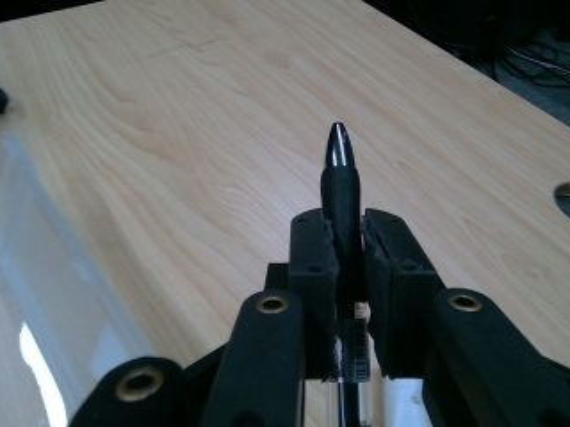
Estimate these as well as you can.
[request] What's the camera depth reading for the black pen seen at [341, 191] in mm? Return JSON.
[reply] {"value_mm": 96}
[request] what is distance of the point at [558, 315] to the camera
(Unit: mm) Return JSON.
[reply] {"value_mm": 246}
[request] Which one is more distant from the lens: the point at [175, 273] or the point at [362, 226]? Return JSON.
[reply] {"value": "point at [175, 273]"}
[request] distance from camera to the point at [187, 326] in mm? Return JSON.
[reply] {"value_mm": 244}
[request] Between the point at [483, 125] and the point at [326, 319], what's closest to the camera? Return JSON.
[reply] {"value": "point at [326, 319]"}
